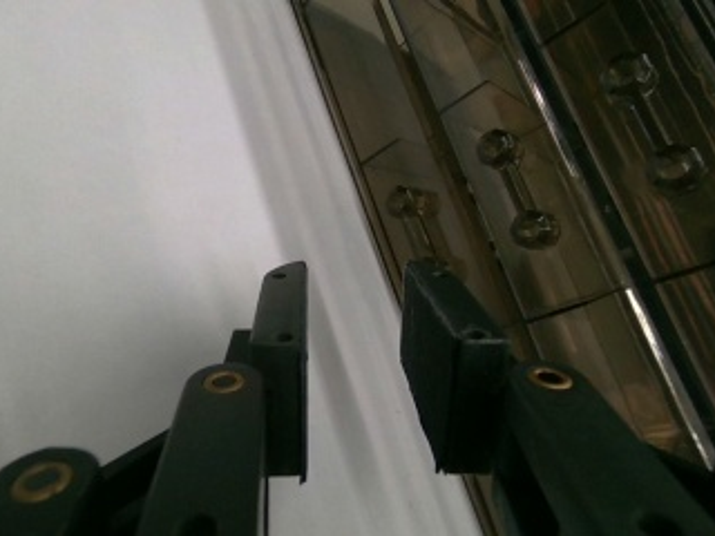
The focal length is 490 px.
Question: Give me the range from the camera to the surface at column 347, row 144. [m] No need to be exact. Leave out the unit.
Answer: 0.18

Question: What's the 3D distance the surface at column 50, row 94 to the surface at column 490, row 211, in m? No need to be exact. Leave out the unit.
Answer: 0.12

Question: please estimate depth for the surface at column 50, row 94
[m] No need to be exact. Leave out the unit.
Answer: 0.10

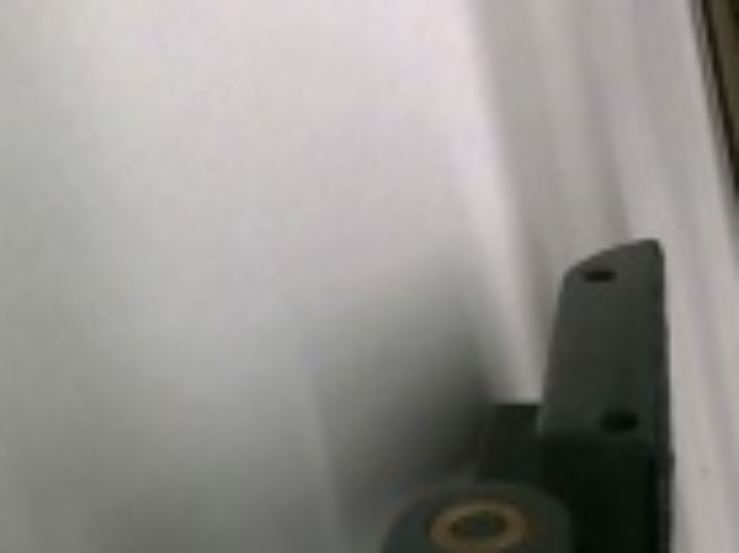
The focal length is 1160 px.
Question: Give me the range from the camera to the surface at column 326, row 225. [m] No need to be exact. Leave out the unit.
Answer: 0.10

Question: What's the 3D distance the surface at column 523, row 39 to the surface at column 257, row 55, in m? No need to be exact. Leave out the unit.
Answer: 0.03

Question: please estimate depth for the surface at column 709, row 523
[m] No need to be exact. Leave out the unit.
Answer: 0.14

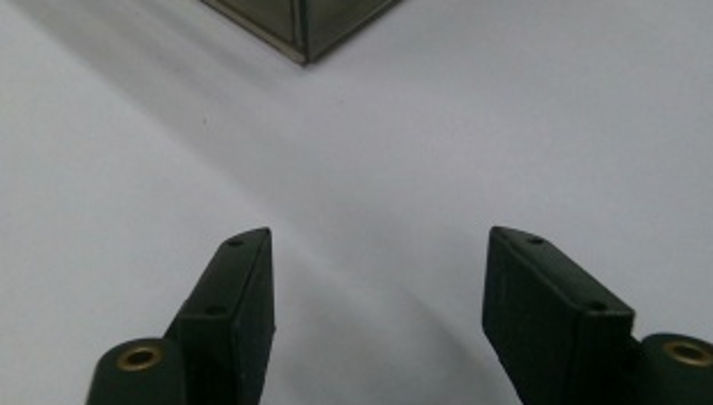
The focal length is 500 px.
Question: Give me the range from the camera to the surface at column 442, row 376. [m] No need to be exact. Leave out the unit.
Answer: 0.12

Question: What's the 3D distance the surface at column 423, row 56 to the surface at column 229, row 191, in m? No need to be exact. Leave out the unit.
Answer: 0.08

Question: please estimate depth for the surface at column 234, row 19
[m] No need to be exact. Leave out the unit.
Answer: 0.18

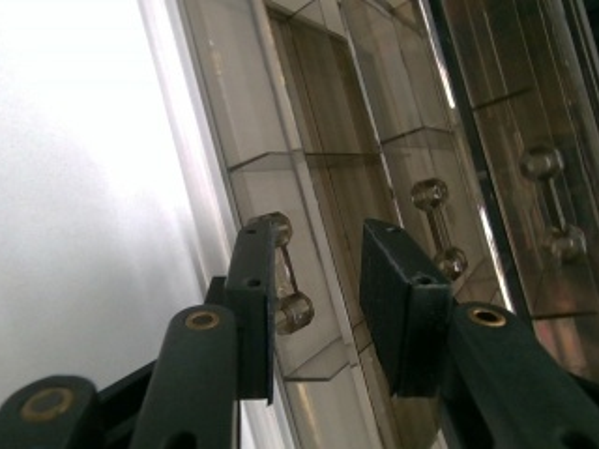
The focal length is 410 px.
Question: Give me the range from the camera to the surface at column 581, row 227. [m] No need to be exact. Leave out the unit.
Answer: 0.12

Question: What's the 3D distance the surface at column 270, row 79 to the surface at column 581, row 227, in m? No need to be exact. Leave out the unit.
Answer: 0.12

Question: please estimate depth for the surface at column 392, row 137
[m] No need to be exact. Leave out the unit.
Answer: 0.15

